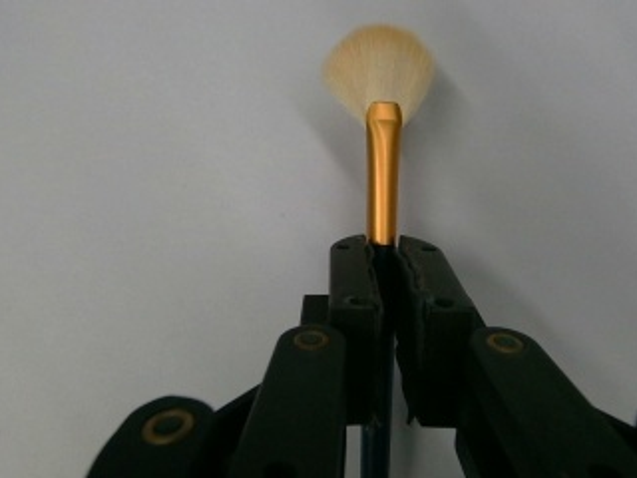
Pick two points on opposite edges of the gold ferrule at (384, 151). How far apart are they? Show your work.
Actual size ≈ 3.1 cm
Opposite edges: (384, 102), (384, 243)
Size in pixels = 243 − 102 = 141 px
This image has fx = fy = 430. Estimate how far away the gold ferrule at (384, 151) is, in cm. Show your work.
Depth = focal length × actual size ÷ size in pixels = 430 × 3.1 ÷ 141 = 9.5 cm
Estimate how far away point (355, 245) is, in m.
0.095
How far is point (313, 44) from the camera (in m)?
0.131
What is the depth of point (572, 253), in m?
0.117
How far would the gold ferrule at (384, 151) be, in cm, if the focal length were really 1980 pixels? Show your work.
Depth = focal length × actual size ÷ size in pixels = 1980 × 3.1 ÷ 141 = 43.5 cm
